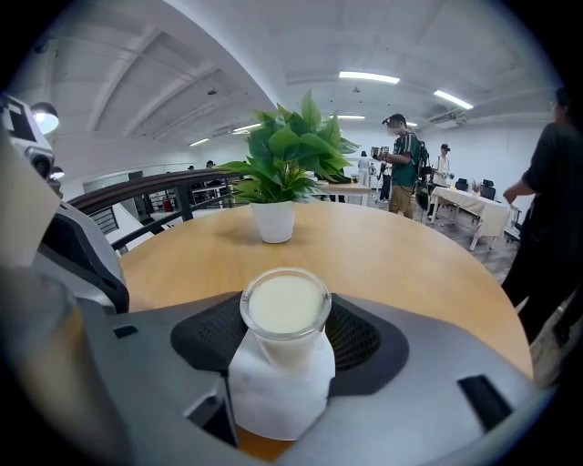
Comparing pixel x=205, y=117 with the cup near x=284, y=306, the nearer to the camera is the cup near x=284, y=306.
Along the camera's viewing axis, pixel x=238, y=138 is 4.70 m out.
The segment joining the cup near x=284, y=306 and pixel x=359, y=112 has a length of 6.49 m.
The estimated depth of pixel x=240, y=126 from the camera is 4.52 m.
